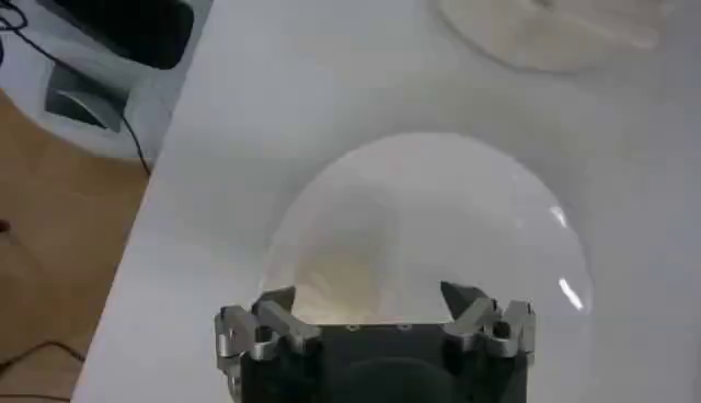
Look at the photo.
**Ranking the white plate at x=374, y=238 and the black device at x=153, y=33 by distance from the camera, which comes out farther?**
The black device is deeper.

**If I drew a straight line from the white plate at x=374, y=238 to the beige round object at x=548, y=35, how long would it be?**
I get 23.8 cm.

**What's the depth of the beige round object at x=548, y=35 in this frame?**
Its depth is about 31.2 cm.

